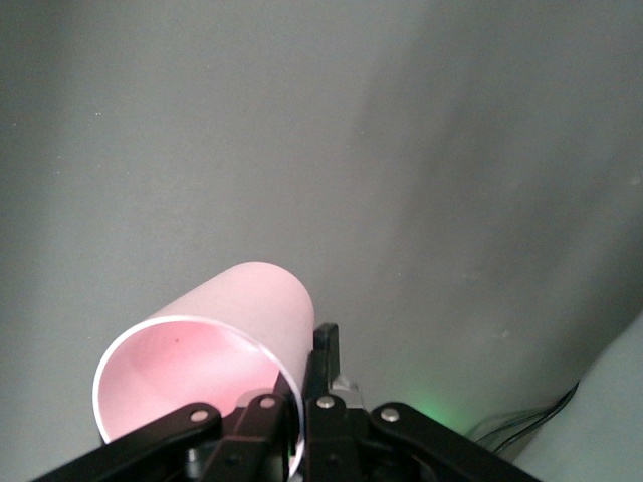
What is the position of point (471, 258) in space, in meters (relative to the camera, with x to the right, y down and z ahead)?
(0.236, 0.026, 0.620)

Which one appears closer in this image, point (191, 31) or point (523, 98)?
point (191, 31)

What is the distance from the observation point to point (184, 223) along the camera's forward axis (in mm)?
568

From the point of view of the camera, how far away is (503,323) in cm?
67.6

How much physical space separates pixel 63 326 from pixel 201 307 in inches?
23.75

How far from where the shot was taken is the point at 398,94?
521 mm

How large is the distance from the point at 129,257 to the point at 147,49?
0.291 metres

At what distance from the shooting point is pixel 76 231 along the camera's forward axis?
0.561 metres

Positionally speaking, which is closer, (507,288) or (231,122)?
(231,122)

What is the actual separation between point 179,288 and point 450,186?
442mm

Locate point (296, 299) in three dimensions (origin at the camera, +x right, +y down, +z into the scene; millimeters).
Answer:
(-14, 28, 193)

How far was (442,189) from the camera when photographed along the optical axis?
57.4 centimetres

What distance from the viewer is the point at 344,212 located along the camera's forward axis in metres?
0.579

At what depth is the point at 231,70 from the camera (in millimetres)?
496

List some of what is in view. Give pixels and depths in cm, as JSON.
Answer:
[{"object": "cup", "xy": [216, 346], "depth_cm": 21.9}]

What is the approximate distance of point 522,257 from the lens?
2.053 feet

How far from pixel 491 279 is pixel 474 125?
0.835 feet

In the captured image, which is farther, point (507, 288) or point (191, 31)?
point (507, 288)
